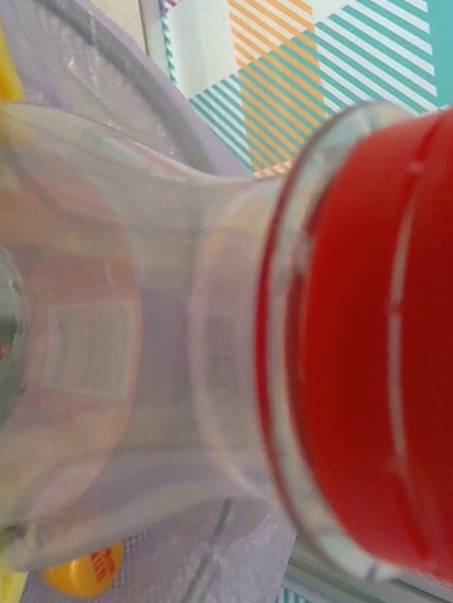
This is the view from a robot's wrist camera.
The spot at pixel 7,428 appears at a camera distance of seven centimetres.
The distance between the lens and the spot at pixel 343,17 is thirty-eight centimetres.
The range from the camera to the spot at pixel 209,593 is nineteen centimetres.
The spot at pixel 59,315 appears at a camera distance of seven centimetres.
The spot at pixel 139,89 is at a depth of eighteen centimetres.
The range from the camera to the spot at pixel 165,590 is nineteen centimetres.
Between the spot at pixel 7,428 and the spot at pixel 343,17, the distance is forty centimetres.
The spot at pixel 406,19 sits thirty-five centimetres from the camera.
